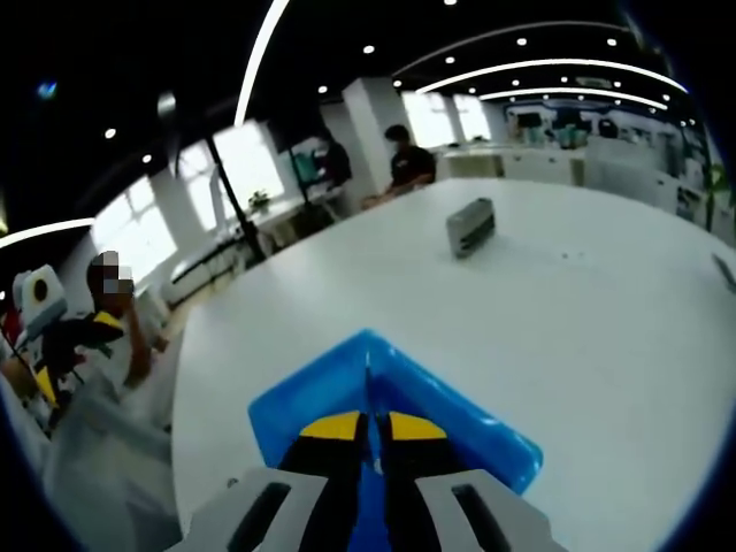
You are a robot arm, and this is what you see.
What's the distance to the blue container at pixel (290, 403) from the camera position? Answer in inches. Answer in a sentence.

The blue container at pixel (290, 403) is at a depth of 7.0 inches.

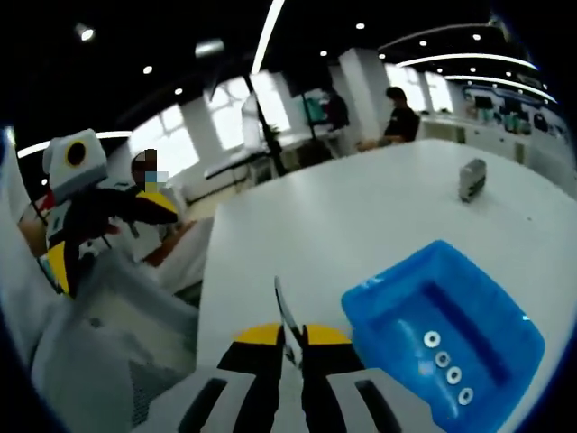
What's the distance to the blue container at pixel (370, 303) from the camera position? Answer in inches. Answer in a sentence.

The blue container at pixel (370, 303) is at a depth of 5.6 inches.

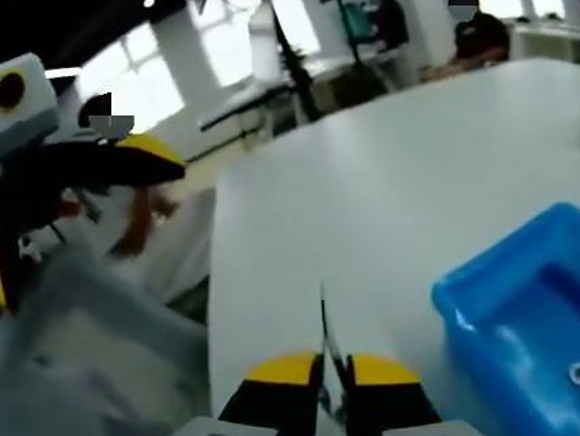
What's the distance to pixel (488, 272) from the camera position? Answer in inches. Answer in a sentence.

Pixel (488, 272) is at a depth of 5.1 inches.

